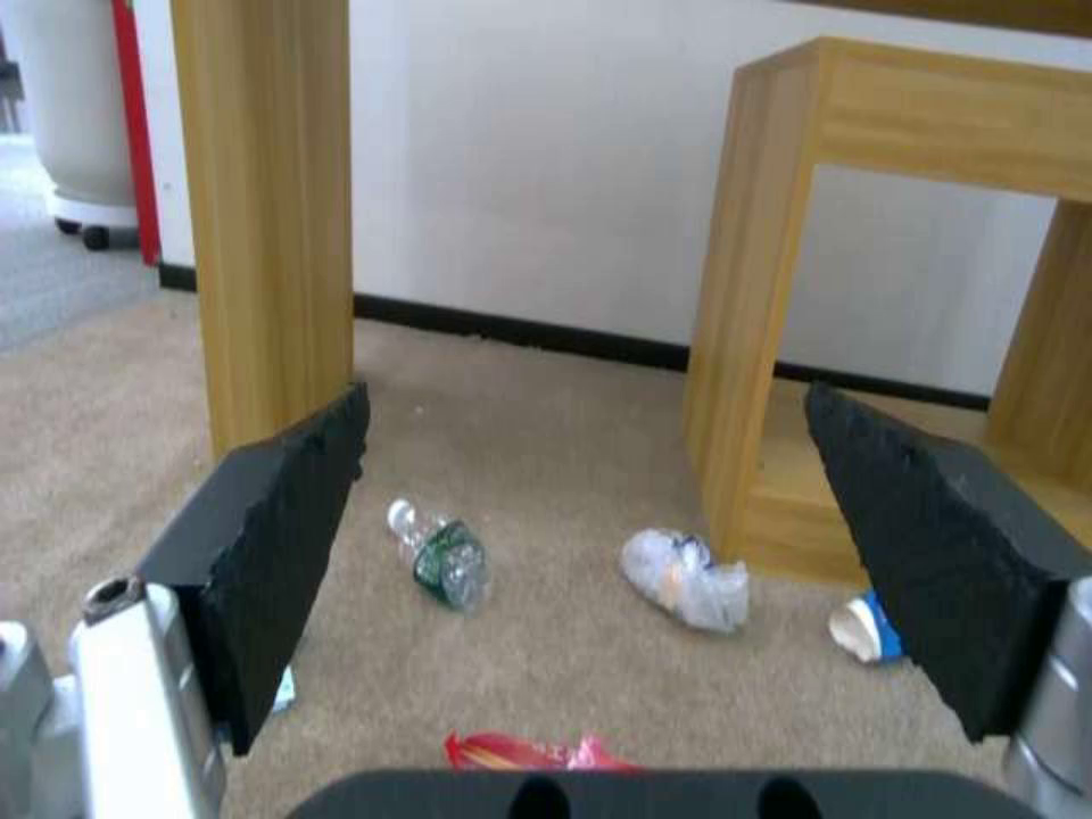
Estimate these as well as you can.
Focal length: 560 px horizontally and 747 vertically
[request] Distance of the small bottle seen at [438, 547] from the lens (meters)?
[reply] Close to 0.612 meters.
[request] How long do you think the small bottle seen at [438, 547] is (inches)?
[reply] My estimate is 6.2 inches.
